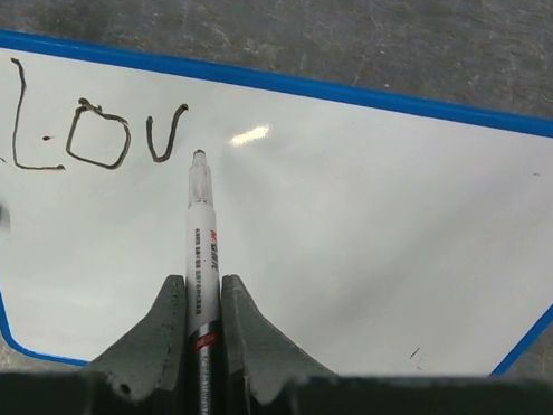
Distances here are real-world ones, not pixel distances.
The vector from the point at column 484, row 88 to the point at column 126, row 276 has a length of 301 mm.
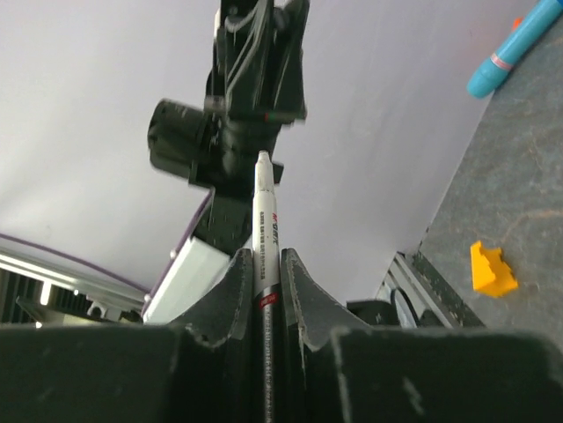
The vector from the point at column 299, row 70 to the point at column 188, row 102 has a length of 521 mm.
